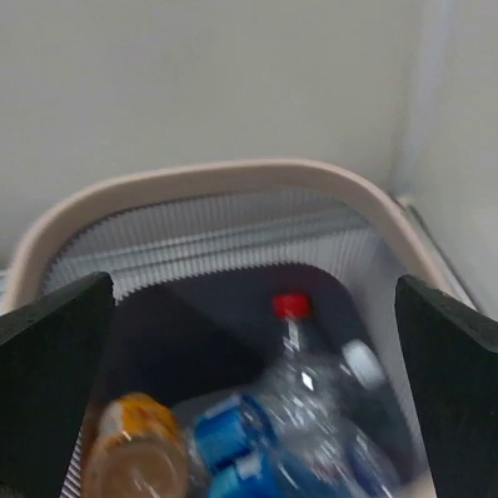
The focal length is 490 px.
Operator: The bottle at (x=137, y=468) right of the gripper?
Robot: no
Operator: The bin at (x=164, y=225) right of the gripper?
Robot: no
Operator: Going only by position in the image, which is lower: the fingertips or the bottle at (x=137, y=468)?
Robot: the bottle at (x=137, y=468)
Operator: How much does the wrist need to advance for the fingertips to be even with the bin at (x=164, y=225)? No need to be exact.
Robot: 16 centimetres
